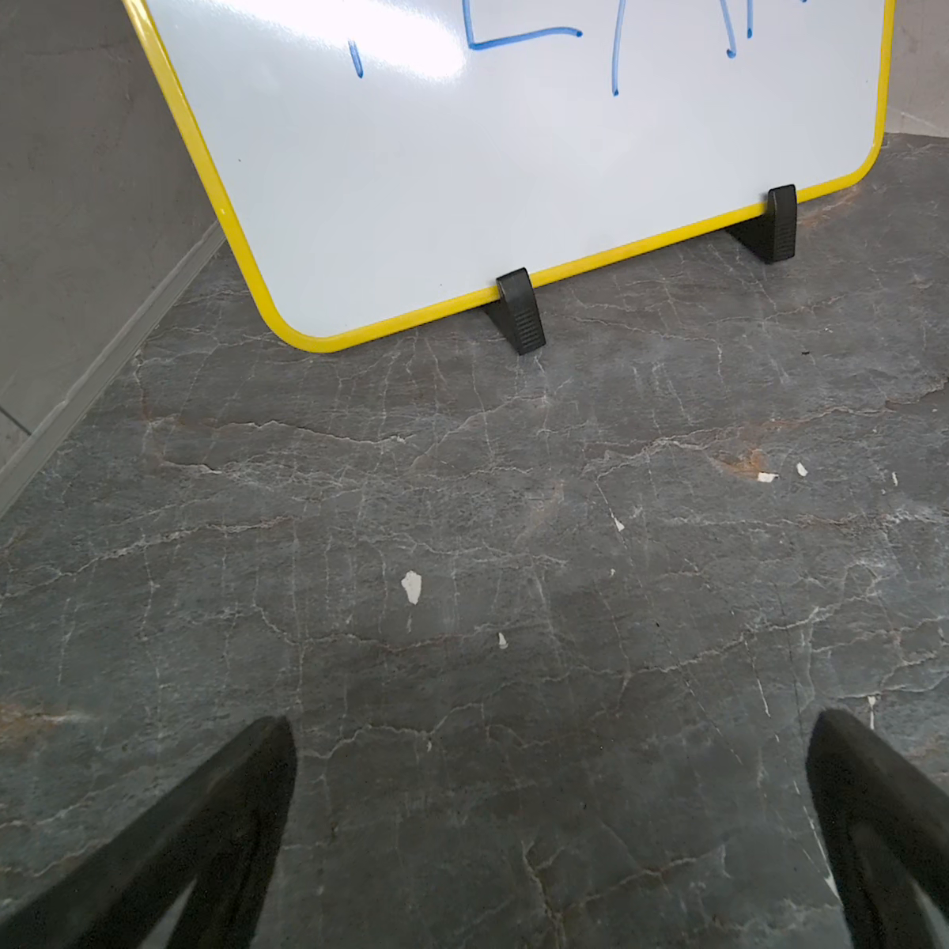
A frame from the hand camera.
[request] Please report the up or down distance, in the wrist camera image, between the gripper's pointing line and the whiteboard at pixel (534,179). In inches, please.
[reply] In the eye-in-hand camera, the up/down gap between the gripper's aim and the whiteboard is 3.3 inches up.
